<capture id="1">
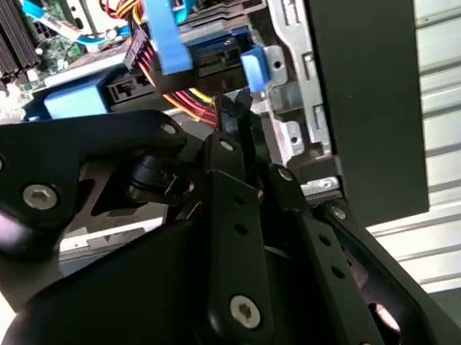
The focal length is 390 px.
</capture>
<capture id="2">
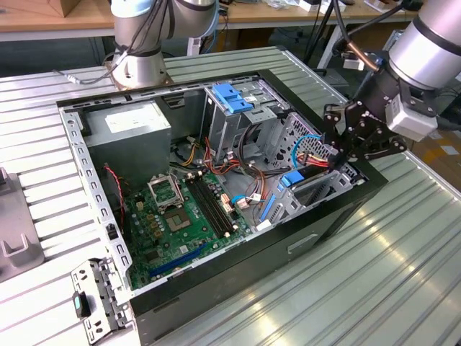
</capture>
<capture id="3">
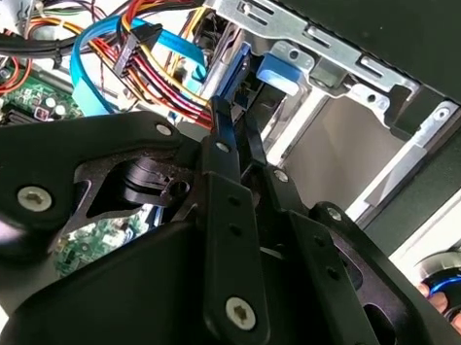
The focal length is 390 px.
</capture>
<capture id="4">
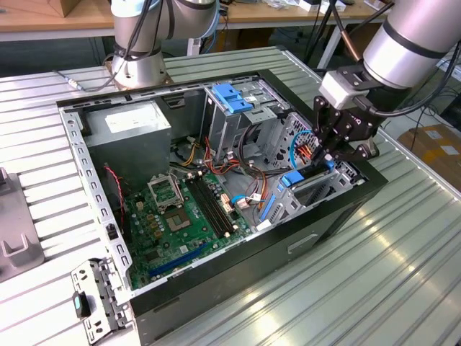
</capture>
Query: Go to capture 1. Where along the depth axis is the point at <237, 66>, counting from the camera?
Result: 16.8 centimeters
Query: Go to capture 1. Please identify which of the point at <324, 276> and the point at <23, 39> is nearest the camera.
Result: the point at <324, 276>
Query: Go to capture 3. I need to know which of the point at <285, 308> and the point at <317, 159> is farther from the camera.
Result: the point at <317, 159>
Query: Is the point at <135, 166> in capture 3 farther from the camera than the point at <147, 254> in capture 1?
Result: yes
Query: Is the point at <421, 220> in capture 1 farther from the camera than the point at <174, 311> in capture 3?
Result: yes
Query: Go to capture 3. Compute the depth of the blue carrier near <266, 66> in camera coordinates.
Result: 14.7 centimeters
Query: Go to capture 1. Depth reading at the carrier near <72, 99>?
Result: 17.0 centimeters
